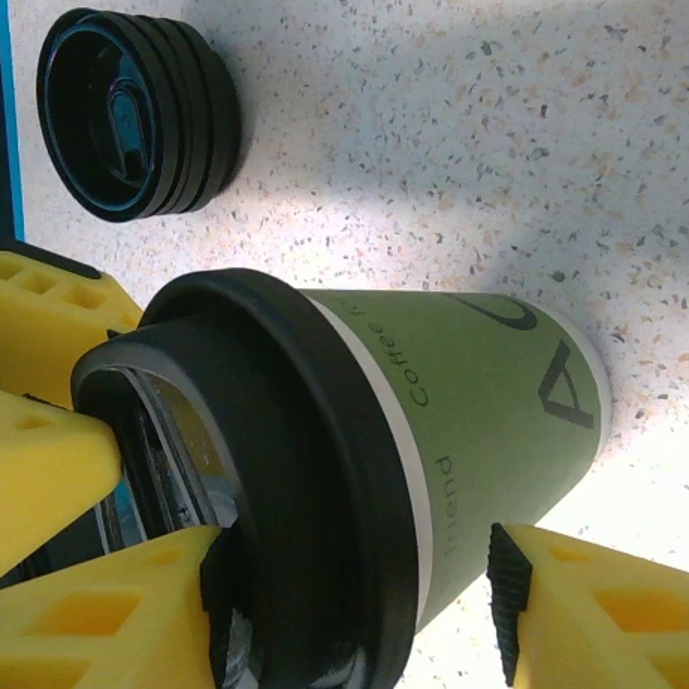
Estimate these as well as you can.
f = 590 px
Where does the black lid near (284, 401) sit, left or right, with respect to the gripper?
left
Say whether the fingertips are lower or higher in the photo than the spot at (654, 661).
higher
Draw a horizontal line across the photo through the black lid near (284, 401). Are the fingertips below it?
yes
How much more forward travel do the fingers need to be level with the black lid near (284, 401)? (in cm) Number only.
0.6
